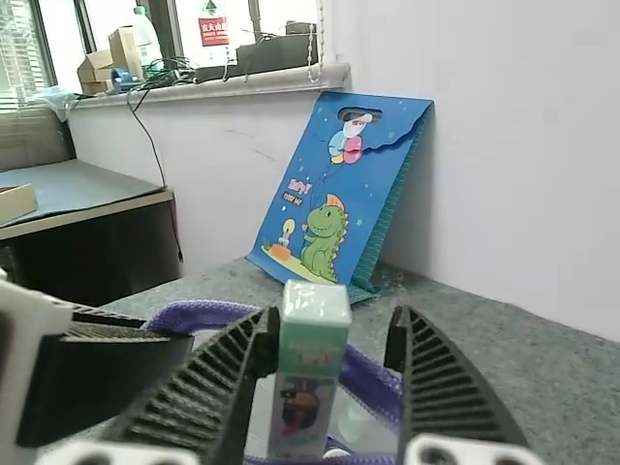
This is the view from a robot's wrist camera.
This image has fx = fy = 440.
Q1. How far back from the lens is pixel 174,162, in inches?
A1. It's roughly 44.6 inches from the lens.

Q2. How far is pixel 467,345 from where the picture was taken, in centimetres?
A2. About 42.6 centimetres from the camera.

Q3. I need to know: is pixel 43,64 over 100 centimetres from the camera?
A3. Yes.

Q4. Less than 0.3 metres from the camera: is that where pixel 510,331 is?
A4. No.

